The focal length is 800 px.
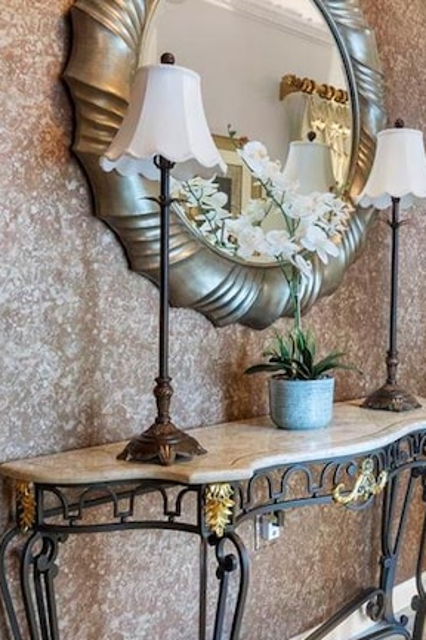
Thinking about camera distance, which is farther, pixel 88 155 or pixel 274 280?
pixel 274 280

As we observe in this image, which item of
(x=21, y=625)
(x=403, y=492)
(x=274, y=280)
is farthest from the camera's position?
(x=403, y=492)

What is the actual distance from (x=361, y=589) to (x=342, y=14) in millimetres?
2010

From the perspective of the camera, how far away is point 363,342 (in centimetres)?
286

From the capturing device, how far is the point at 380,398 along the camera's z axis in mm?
2506

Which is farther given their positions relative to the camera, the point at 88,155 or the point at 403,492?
the point at 403,492

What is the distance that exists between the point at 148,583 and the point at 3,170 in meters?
1.13

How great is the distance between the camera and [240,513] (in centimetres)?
185

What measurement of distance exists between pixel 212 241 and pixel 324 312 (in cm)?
62

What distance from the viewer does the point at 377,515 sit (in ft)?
9.52

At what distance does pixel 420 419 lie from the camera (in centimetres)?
231

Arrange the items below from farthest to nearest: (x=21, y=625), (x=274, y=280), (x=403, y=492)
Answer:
(x=403, y=492), (x=274, y=280), (x=21, y=625)

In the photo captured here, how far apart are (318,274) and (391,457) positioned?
63 cm

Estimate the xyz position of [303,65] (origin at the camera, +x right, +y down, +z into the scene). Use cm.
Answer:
(30, -82, 255)

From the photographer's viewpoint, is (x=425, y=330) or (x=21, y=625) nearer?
(x=21, y=625)

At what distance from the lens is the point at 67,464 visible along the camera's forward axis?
6.02ft

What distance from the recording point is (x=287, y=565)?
8.46 feet

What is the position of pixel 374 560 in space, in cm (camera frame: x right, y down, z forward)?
(60, 88, 292)

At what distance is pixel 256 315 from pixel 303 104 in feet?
2.35

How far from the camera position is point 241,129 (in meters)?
2.38

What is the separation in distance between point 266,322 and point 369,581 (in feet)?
3.68

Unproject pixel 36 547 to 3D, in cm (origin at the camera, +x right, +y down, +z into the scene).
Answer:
(-40, 52, 191)

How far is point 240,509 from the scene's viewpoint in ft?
6.16
